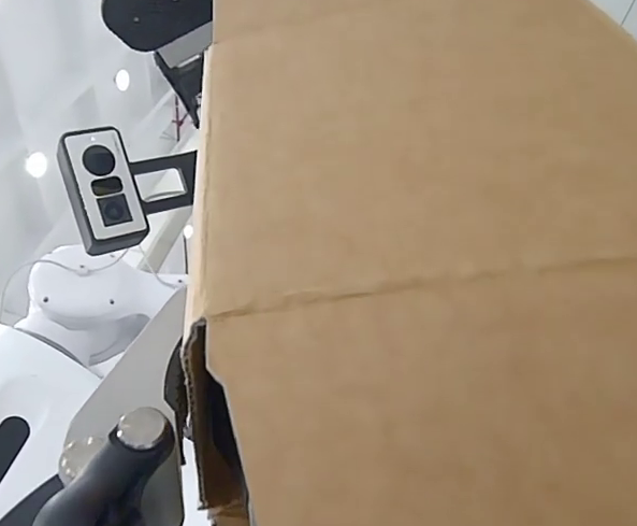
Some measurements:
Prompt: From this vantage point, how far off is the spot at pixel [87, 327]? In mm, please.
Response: 512 mm

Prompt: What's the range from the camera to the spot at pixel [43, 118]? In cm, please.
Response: 405.2 cm

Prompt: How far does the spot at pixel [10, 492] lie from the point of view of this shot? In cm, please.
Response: 32.5 cm

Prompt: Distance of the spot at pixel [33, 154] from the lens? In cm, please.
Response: 396.4 cm

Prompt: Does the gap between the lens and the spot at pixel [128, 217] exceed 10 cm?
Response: yep

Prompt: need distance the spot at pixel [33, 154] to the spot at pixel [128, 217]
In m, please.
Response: 4.391 m

